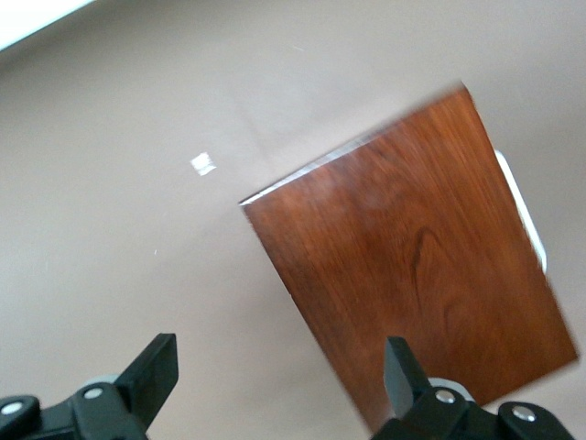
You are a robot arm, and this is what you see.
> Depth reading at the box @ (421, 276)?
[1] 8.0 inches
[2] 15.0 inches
2
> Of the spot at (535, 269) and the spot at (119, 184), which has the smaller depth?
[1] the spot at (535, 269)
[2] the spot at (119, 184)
1
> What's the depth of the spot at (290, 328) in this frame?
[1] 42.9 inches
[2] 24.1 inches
2
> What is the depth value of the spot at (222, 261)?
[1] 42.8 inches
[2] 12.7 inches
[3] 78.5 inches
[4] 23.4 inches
4
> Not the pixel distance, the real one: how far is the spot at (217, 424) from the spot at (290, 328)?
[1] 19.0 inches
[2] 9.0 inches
2
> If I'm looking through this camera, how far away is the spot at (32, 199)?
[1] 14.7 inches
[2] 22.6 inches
2
